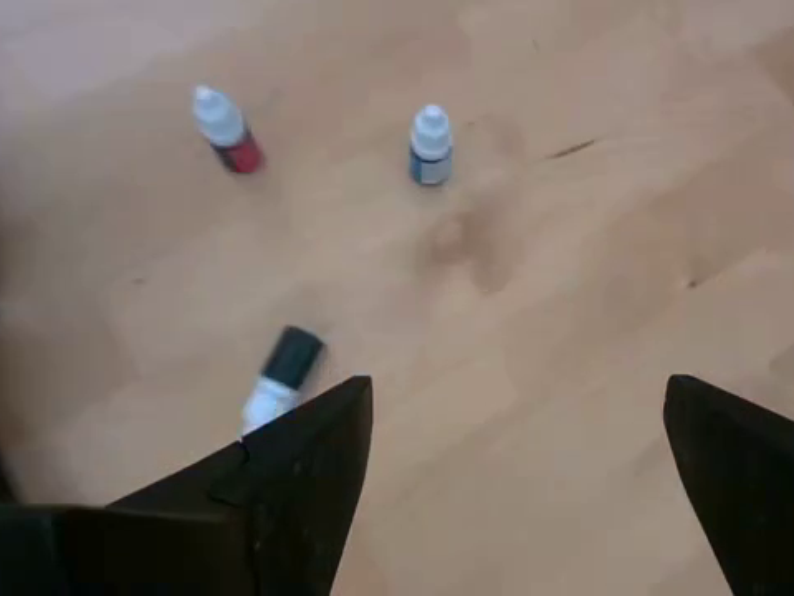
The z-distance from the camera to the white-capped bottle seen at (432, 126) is 0.222 m.
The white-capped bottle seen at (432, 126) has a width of 0.018 m.
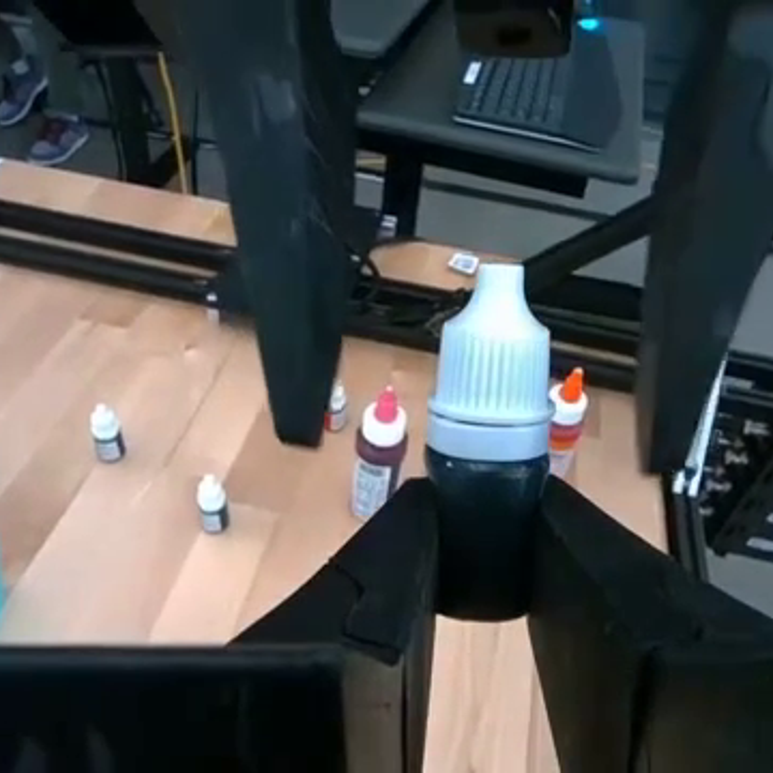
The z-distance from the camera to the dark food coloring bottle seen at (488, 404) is 0.100 m.
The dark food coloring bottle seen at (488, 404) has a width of 0.017 m.
